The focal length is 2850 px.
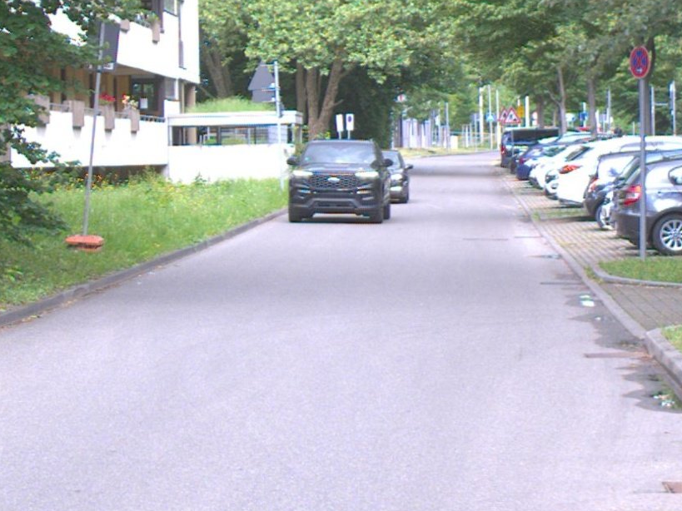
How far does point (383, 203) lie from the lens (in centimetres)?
5940

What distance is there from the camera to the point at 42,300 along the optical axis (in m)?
27.6

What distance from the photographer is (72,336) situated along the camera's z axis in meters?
25.1

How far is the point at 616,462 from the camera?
1512 centimetres

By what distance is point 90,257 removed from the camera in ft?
116

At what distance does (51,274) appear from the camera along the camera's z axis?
103 ft

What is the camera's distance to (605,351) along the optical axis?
23847 mm

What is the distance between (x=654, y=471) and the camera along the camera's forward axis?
14.7 m

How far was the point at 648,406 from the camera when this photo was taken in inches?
739
